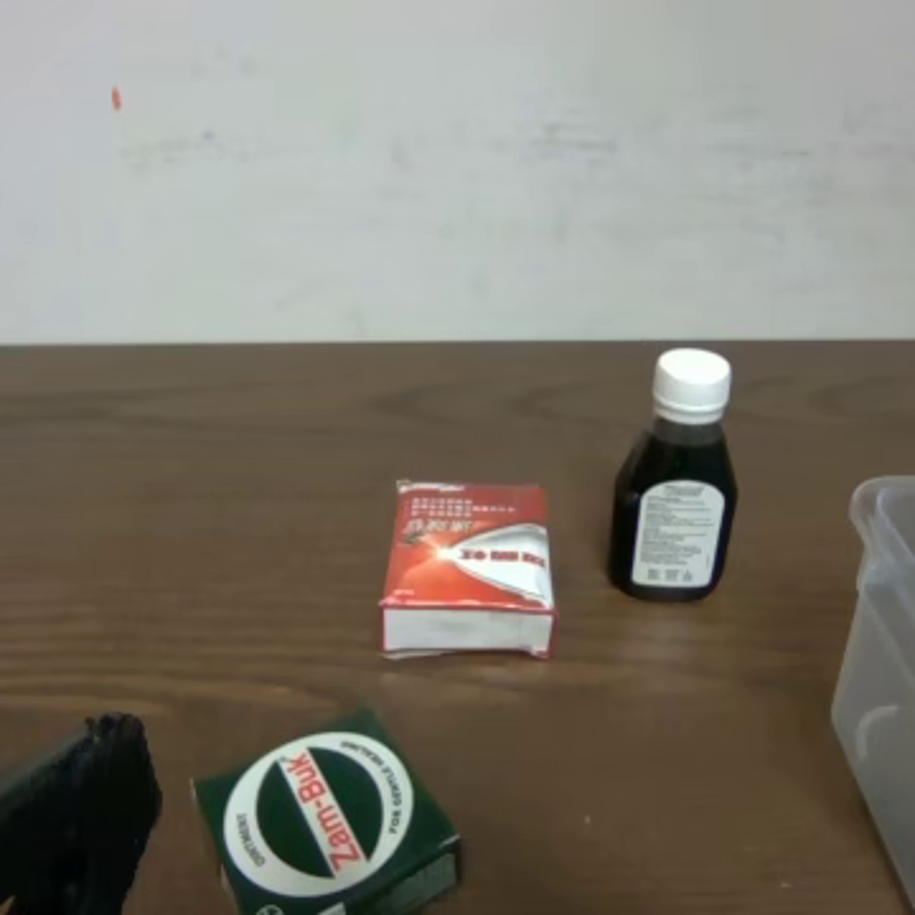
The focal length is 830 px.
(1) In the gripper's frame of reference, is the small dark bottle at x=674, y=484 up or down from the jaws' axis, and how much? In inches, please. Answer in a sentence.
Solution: For the arm to point straight at the small dark bottle at x=674, y=484, its up/down shift in gripper coordinates is 3.4 inches down.
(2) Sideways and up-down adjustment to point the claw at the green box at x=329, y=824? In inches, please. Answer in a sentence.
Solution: Getting the TCP in line with the green box at x=329, y=824 takes 2.2 inches to the left and 5.2 inches down.
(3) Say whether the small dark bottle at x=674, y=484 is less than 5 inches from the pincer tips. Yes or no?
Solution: no
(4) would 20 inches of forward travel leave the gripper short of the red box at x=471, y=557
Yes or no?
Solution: no
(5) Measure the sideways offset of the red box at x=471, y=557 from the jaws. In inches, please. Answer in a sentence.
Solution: Lining my fingers up with the red box at x=471, y=557 takes a sideways move of 0.9 inches to the left.
